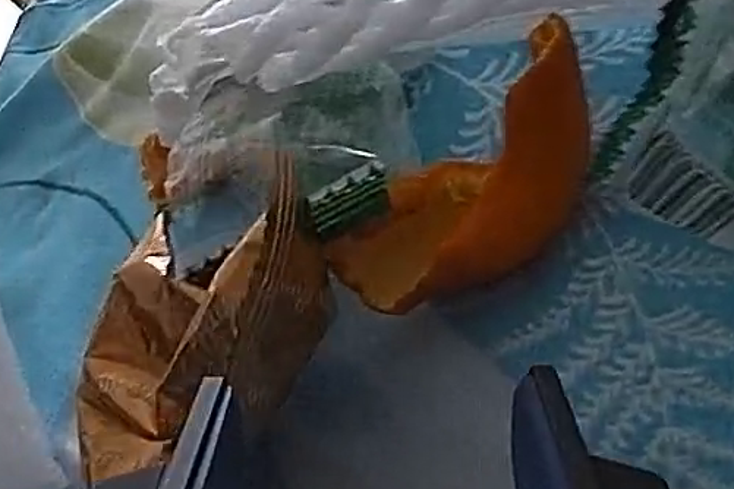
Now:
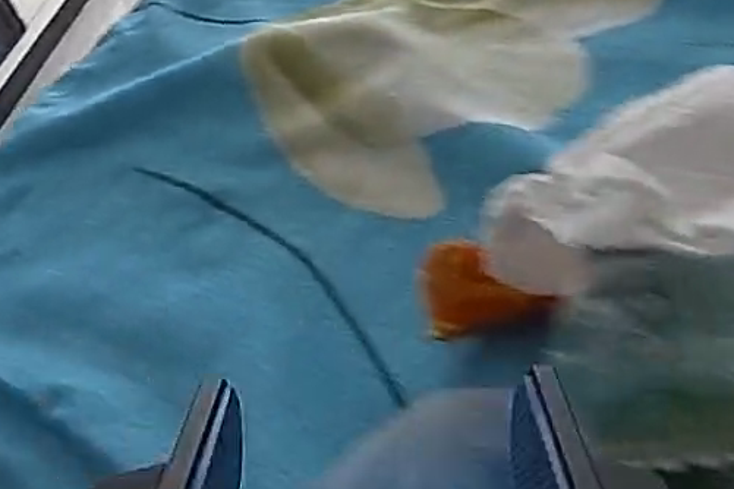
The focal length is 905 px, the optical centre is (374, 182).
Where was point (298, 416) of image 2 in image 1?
[92, 316]
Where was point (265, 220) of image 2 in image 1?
[79, 183]
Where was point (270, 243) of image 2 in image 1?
[80, 199]
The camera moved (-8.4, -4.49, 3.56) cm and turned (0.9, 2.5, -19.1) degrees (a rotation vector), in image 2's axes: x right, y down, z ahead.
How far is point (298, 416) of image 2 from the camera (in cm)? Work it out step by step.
Same point in image 1: (92, 316)
Lens distortion: too large to triangulate
Depth by eye ≈ 21.5 cm
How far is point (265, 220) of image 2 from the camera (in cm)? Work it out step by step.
Same point in image 1: (79, 183)
Lens distortion: too large to triangulate
Depth by eye ≈ 28.4 cm
